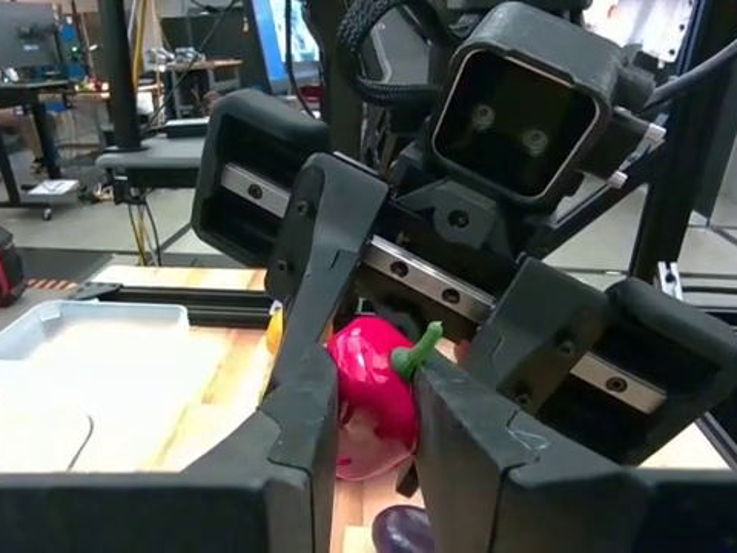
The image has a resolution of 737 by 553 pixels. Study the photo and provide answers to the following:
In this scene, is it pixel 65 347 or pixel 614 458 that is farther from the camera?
pixel 65 347

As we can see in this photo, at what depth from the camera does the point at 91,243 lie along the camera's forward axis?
313.5 centimetres

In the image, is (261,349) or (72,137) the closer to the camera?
(261,349)

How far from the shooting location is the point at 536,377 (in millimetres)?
152

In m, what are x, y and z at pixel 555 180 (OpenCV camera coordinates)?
(0.059, -0.031, 0.163)

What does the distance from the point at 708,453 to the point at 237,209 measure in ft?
1.53

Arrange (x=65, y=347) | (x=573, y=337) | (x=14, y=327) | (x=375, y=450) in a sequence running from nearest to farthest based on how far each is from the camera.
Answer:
(x=375, y=450) < (x=573, y=337) < (x=14, y=327) < (x=65, y=347)

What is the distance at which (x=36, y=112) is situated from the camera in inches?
136.72

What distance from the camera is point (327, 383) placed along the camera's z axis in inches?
3.36

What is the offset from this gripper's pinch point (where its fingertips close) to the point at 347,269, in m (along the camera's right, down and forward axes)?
(-0.007, -0.022, 0.033)

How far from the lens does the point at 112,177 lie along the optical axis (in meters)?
0.95

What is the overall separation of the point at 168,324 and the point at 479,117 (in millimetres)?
487

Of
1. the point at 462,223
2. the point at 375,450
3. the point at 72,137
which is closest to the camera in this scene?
the point at 375,450

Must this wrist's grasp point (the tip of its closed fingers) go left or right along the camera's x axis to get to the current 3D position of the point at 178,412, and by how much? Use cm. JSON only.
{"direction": "left", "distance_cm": 19.2}

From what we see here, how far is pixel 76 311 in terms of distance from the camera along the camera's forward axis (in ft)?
1.89

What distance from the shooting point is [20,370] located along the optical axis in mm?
455

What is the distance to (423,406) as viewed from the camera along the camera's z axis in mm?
83

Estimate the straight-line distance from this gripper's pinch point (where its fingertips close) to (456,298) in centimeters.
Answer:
7.0

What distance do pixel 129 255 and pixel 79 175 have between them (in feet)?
4.83

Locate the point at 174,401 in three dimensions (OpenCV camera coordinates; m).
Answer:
(-0.201, 0.129, 0.498)

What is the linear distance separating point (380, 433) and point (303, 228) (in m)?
0.08

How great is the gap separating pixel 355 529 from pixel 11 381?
36.5 cm

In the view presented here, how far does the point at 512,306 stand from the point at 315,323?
5.7cm

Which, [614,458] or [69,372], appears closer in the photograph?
[614,458]

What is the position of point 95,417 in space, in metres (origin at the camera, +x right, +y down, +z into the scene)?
(-0.272, 0.140, 0.472)

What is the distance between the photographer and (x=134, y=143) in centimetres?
96.3

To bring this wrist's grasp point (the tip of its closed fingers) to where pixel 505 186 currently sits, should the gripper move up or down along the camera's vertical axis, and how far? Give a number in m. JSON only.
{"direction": "up", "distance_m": 0.050}
